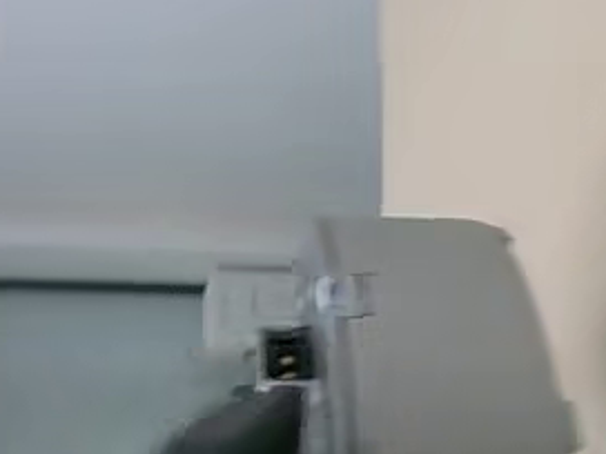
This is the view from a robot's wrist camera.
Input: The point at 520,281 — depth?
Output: 0.109 m
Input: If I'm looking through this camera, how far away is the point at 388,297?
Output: 0.104 m
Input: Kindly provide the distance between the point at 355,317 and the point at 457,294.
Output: 0.013 m
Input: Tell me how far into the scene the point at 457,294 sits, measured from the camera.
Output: 0.106 m
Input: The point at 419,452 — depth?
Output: 0.098 m
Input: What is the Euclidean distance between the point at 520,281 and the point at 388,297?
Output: 0.018 m
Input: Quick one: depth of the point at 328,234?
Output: 0.113 m
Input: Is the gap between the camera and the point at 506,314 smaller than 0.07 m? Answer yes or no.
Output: no
